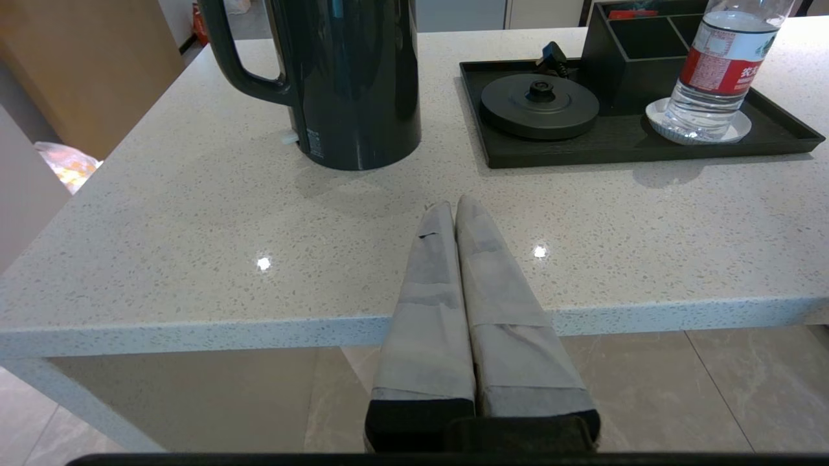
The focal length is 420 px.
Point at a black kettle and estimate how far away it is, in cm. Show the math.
Pixel: (344, 85)
Edges: (232, 85), (418, 85)
Size in the image = 418 - 232 = 186 px
Real size ~ 17.7 cm
Depth = focal length * real size / size in the image = 420 * 17.7 / 186 = 40.0 cm
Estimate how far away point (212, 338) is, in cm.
32.8
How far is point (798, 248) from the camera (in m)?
0.35
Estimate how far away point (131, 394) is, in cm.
43.7
